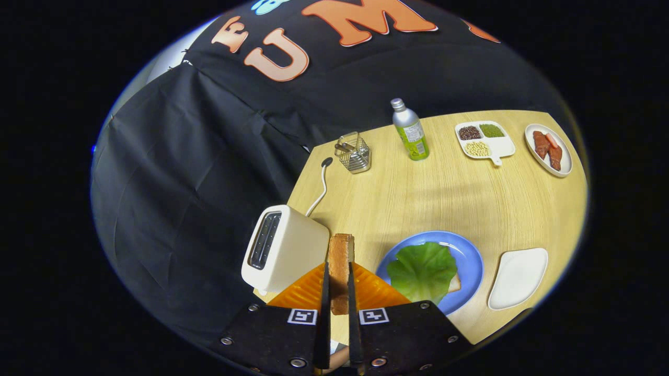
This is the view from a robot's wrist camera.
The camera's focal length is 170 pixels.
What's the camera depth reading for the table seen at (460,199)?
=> 301 millimeters
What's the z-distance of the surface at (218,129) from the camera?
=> 734 millimeters
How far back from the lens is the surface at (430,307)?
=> 61 millimeters
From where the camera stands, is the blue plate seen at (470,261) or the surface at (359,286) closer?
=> the surface at (359,286)
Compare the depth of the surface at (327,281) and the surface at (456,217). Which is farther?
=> the surface at (456,217)
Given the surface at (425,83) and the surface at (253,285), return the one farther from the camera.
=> the surface at (425,83)
